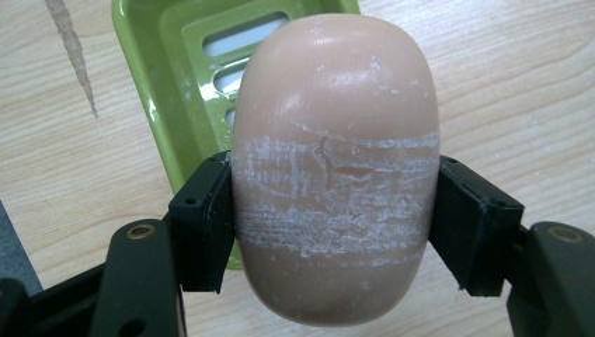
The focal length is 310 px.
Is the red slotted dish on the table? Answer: There is a slotted dish on the table, but it is green, not red.
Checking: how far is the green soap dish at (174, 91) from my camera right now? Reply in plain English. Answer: Depth: 5.4 inches.
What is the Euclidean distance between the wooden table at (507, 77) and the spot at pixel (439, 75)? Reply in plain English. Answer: Roughly 1.3 inches.
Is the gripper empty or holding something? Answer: The gripper is holding a tan, rounded object between its jaws.
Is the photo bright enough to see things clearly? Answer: Yes, the scene is lit well enough to see the surface details clearly.
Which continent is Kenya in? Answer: Kenya is in Africa.
